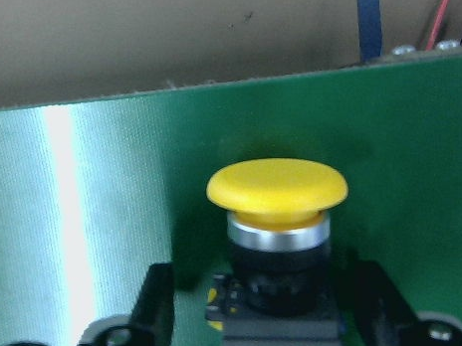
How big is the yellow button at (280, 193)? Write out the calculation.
Real span ≈ 4.0 cm
Endpoints: (207, 193), (346, 193)
Apparent span = 346 - 207 = 139 px
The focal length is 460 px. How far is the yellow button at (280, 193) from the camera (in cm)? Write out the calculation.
Distance from the camera = focal length · real span / apparent span = 460 · 4.0 / 139 = 13.2 cm
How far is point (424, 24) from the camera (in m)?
0.21
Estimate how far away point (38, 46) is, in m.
0.23
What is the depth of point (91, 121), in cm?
15.5
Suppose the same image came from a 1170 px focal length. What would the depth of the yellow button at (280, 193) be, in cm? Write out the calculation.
Distance from the camera = focal length · real span / apparent span = 1170 · 4.0 / 139 = 33.7 cm
